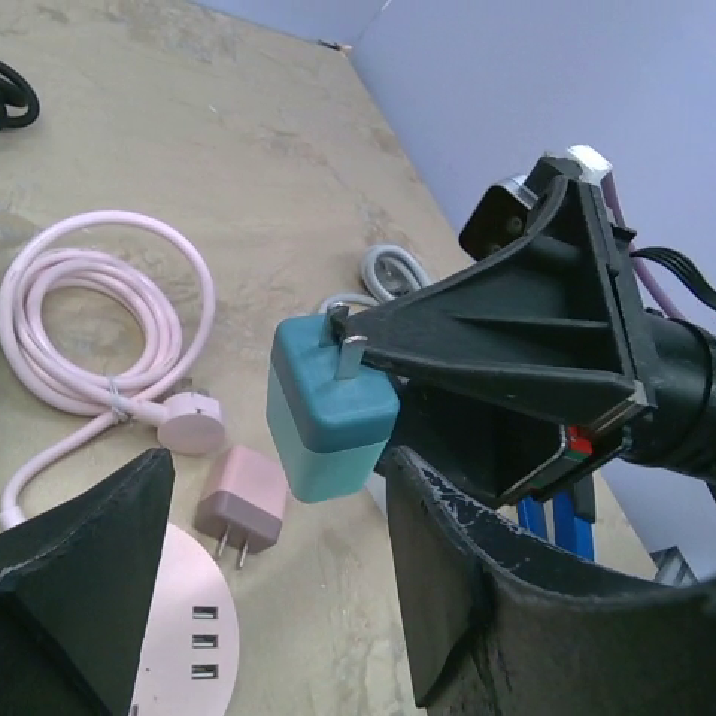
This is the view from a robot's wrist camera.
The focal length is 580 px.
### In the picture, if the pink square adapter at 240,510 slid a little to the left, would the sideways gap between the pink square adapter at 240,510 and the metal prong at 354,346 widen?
yes

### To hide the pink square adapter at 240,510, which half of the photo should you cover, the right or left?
left

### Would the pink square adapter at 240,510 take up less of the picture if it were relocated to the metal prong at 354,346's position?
no

